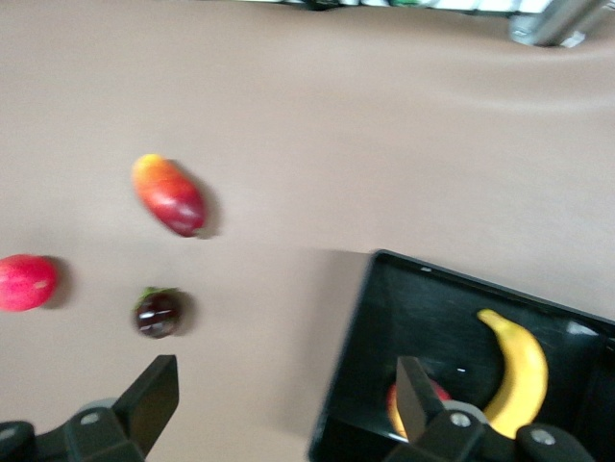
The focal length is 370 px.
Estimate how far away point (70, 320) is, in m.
0.53
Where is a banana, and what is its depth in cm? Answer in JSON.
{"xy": [519, 372], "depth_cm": 42.8}
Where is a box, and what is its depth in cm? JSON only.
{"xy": [424, 321], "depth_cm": 47.2}
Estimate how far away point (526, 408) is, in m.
0.42
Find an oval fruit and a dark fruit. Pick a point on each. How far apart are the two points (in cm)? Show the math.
Oval fruit: at (171, 194), depth ≈ 45.3 cm
Dark fruit: at (157, 314), depth ≈ 46.0 cm
Offset across the image ≈ 14.9 cm
Depth offset = 46.0 − 45.3 = 0.7 cm
Total distance = √(offset across the image² + depth offset²) = √(14.9² + 0.7²) = 14.9 cm
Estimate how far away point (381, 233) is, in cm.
47.9
